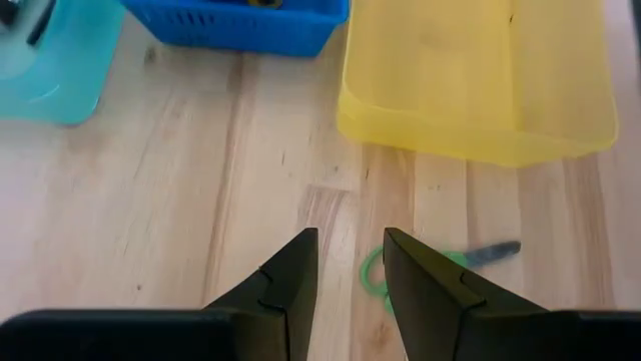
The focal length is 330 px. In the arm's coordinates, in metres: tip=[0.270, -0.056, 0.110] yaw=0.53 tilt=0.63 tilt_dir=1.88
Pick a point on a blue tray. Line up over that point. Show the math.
Blue tray: at (50, 93)
Spot straight below the gripper: (311, 256)
Gap right in the image ≈ -0.156 m
Gap up in the image ≈ 0.089 m
Image right, in the arm's axes = (cos(yaw), sin(yaw)) = (cos(0.53), sin(0.53)) = (0.863, 0.506)
Image up, in the arm's axes = (-sin(yaw), cos(yaw)) = (-0.506, 0.863)
Move = gap right × image right + gap up × image up = -0.156 × (0.863, 0.506) + 0.089 × (-0.506, 0.863) = (-0.180, -0.002) m
New position = tip + move = (0.270, -0.056) + (-0.180, -0.002) = (0.090, -0.058) m
Length of the move = √((-0.180)² + (-0.002)²) = 0.180 m
Lined up before moving (within 0.02 m)? 0.180 ≥ 0.02, so no
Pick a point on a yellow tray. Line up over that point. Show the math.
Yellow tray: at (477, 75)
Spot straight below the gripper: (311, 256)
Gap right in the image ≈ 0.149 m
Gap up in the image ≈ 0.158 m
Image right, in the arm's axes = (cos(yaw), sin(yaw)) = (cos(0.53), sin(0.53)) = (0.863, 0.506)
Image up, in the arm's axes = (-sin(yaw), cos(yaw)) = (-0.506, 0.863)
Move = gap right × image right + gap up × image up = 0.149 × (0.863, 0.506) + 0.158 × (-0.506, 0.863) = (0.049, 0.212) m
New position = tip + move = (0.270, -0.056) + (0.049, 0.212) = (0.319, 0.156) m
Length of the move = √(0.049² + 0.212²) = 0.218 m
Lined up before moving (within 0.02 m)? 0.218 ≥ 0.02, so no
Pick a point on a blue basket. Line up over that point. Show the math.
Blue basket: at (287, 30)
Spot straight below the gripper: (311, 256)
Gap right in the image ≈ -0.022 m
Gap up in the image ≈ 0.151 m
Image right, in the arm's axes = (cos(yaw), sin(yaw)) = (cos(0.53), sin(0.53)) = (0.863, 0.506)
Image up, in the arm's axes = (-sin(yaw), cos(yaw)) = (-0.506, 0.863)
Move = gap right × image right + gap up × image up = -0.022 × (0.863, 0.506) + 0.151 × (-0.506, 0.863) = (-0.095, 0.119) m
New position = tip + move = (0.270, -0.056) + (-0.095, 0.119) = (0.175, 0.063) m
Length of the move = √((-0.095)² + 0.119²) = 0.152 m
Lined up before moving (within 0.02 m)? 0.152 ≥ 0.02, so no
